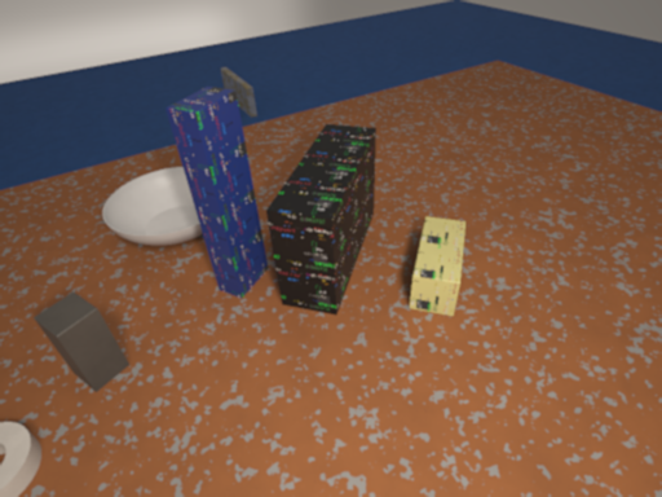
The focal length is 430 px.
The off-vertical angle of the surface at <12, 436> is 90°.
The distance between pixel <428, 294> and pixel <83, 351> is 327 mm.
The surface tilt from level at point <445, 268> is 0°.
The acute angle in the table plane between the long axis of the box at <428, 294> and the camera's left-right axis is 74°.
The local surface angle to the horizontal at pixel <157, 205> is 34°.
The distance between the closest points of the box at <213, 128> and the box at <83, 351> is 121 mm.
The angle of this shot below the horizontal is 40°.
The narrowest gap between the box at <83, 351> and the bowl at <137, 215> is 128 mm.
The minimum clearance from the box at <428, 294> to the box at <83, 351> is 290 mm.
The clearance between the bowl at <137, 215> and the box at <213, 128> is 55 mm.
